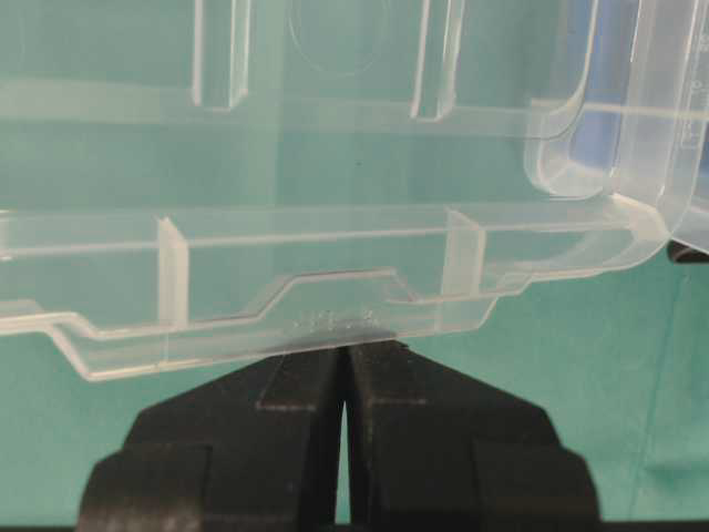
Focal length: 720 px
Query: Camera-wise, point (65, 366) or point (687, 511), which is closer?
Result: point (65, 366)
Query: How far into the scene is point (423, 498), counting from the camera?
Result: 2.9 inches
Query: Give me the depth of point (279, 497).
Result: 2.9 inches
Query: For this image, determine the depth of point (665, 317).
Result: 16.5 inches
